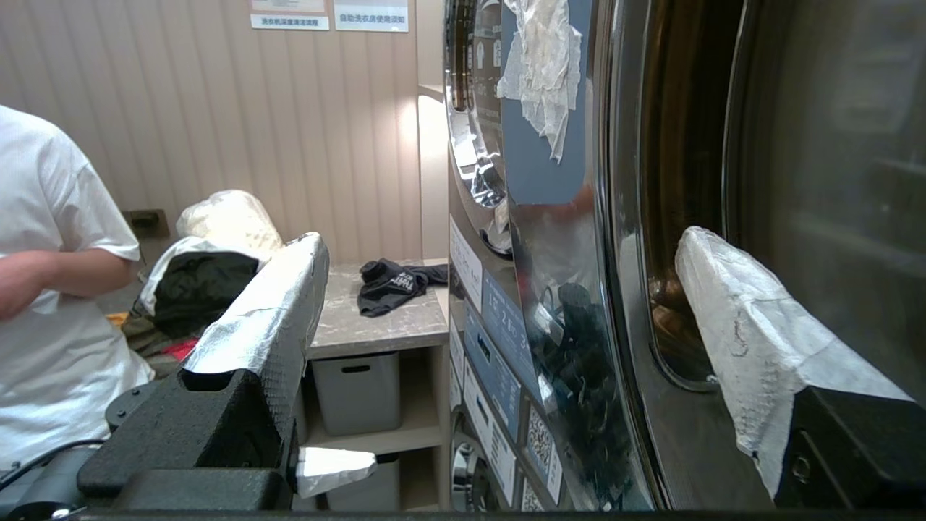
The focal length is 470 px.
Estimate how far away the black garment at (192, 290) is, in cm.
106.0
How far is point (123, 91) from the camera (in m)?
1.245
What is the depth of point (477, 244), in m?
0.745
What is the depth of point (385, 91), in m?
1.398
